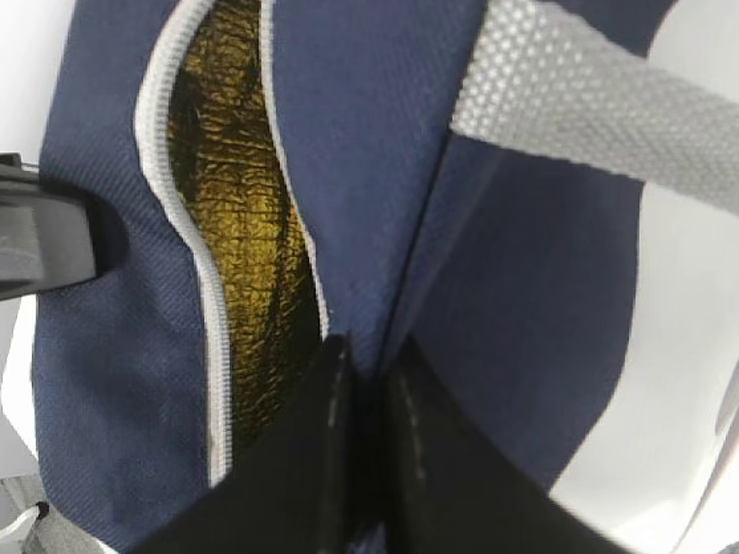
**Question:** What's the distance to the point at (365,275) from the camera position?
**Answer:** Roughly 10.2 centimetres.

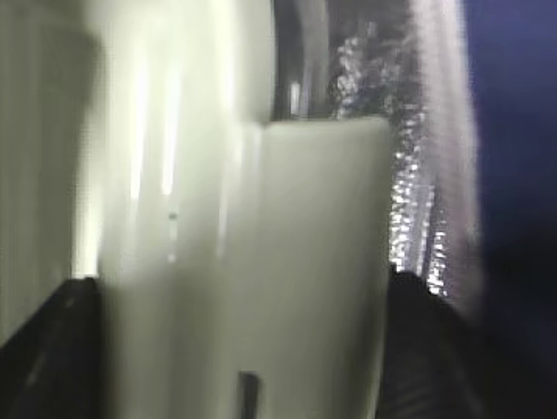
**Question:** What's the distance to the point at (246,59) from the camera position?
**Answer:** Roughly 8.8 centimetres.

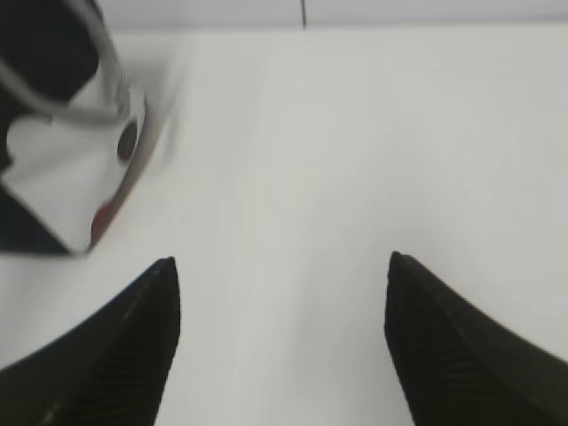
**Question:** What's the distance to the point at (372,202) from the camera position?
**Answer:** Roughly 41.3 centimetres.

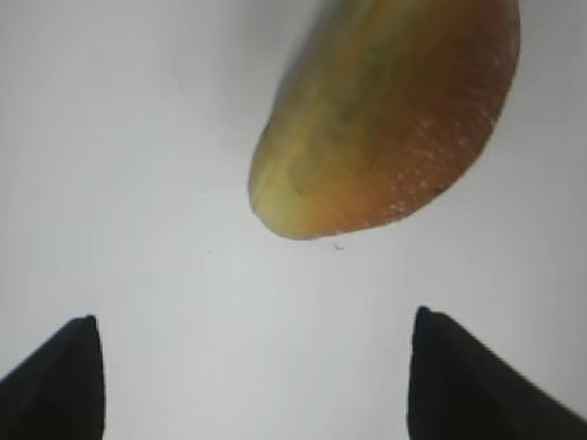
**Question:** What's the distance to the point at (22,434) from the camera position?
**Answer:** Roughly 8.0 centimetres.

